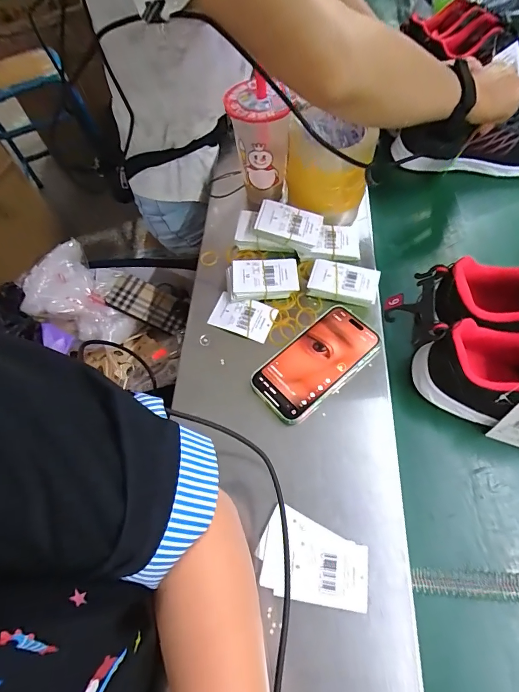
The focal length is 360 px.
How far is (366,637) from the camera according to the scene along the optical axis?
0.979ft

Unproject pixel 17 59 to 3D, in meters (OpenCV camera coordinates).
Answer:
(-0.831, -0.984, 1.244)

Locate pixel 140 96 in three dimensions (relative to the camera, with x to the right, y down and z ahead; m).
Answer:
(-0.169, -0.356, 0.517)

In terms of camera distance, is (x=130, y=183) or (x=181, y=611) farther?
(x=130, y=183)

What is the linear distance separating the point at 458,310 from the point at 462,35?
59.6 centimetres

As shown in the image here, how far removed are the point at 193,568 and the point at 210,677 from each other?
55mm

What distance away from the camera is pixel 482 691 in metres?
0.294

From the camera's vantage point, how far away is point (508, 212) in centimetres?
53.0

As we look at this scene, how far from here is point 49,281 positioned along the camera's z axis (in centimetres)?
62.7

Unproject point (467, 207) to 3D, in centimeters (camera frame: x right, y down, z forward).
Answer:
(31.0, -20.7, 54.0)

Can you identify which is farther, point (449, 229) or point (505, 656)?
point (449, 229)

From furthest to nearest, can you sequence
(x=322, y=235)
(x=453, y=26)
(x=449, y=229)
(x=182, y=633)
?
(x=453, y=26), (x=449, y=229), (x=322, y=235), (x=182, y=633)

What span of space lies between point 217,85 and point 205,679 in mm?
682

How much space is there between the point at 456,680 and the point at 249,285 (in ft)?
1.378

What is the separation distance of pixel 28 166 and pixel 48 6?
21.80 inches

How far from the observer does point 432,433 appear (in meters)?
0.396

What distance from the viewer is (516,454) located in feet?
1.251

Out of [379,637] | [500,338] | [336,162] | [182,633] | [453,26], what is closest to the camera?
[182,633]

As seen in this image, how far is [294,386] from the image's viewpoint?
15.68 inches

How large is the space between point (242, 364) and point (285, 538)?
193 mm

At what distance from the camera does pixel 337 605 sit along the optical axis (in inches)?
12.05

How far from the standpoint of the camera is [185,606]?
8.67 inches

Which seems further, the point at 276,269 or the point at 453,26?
the point at 453,26
